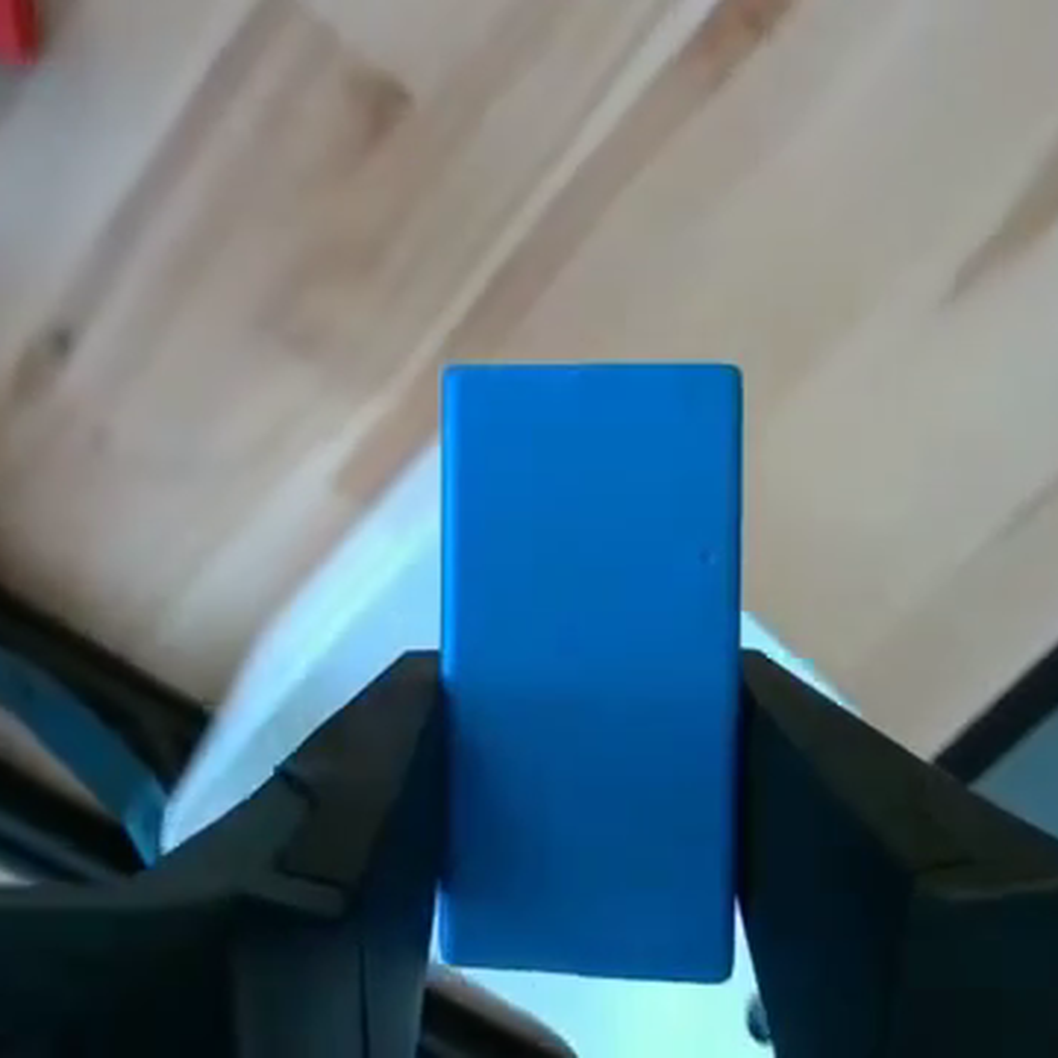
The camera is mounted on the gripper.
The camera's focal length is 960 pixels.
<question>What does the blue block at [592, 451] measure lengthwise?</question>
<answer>59 millimetres.</answer>
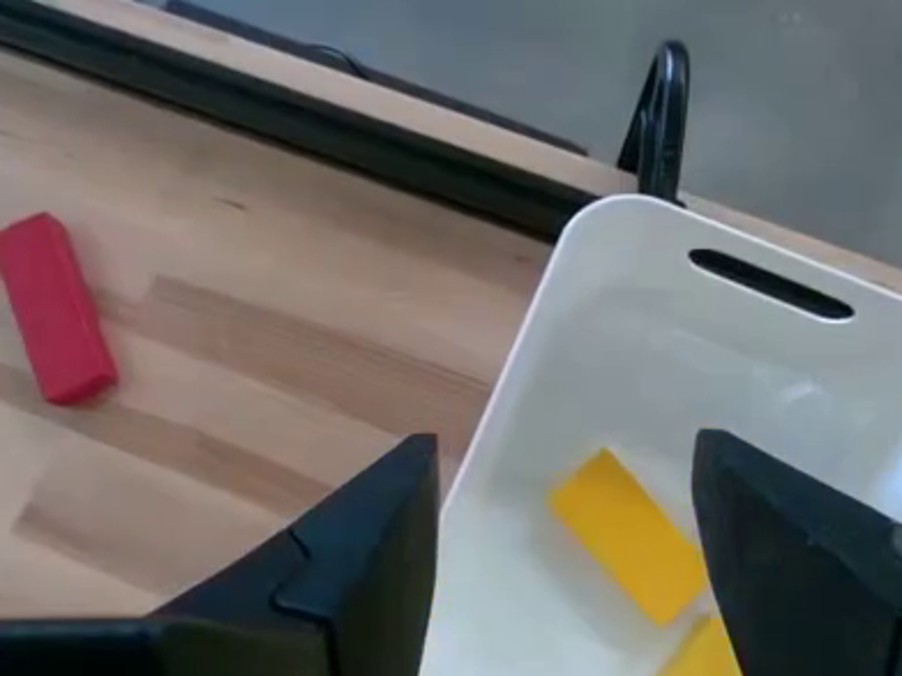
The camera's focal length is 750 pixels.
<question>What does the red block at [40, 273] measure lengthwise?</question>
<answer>81 millimetres.</answer>
